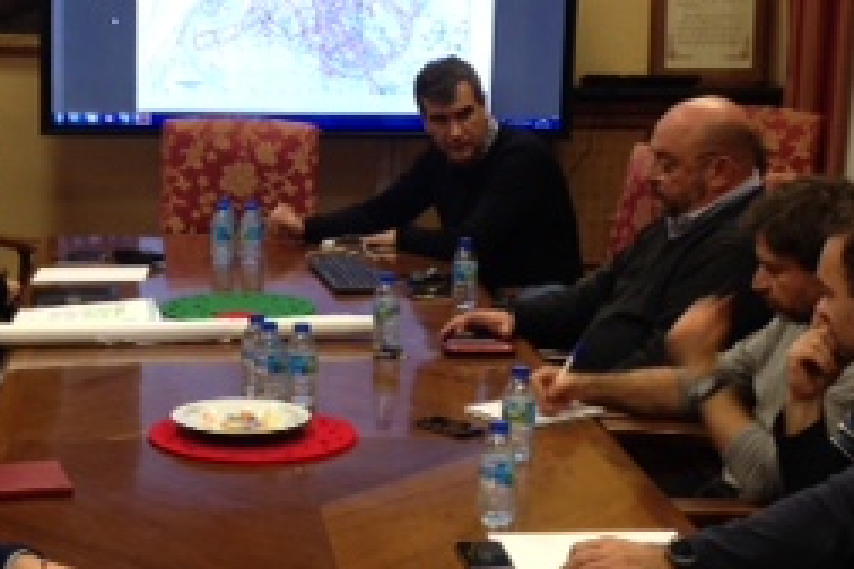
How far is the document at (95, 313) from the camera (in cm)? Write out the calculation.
Edge pixels: (13, 315), (159, 310)
Actual size: about 34.7 cm
Size in pixels = sqrt((159 - 13)^2 + (315 - 310)^2) = 146 px
Focal length: about 2070 px
Distance from the camera = focal length * actual size / size in pixels = 2070 * 34.7 / 146 = 492.0 cm
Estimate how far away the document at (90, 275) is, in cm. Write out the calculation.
Edge pixels: (32, 275), (149, 275)
Actual size: about 31.0 cm
Size in pixels = 149 - 32 = 117 px
Distance from the camera = focal length * actual size / size in pixels = 2070 * 31.0 / 117 = 548.5 cm
